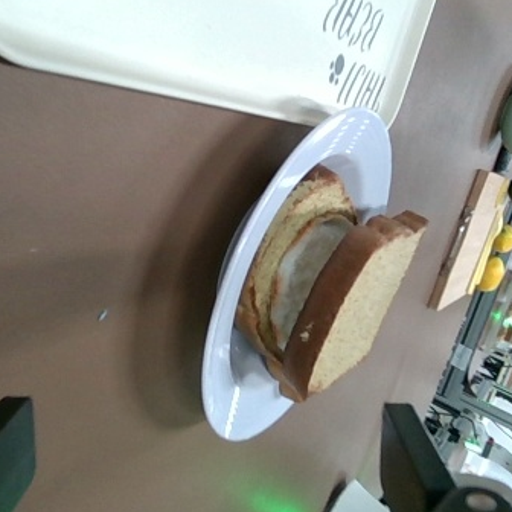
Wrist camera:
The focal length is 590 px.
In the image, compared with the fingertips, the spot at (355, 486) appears lower.
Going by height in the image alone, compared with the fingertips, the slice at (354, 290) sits higher.
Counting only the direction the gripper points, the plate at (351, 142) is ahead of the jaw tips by 20 cm.
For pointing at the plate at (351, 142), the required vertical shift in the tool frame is up.
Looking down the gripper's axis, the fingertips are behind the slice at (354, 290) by 15 cm.
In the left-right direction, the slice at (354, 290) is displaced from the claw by 7 cm to the right.
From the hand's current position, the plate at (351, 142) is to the right.
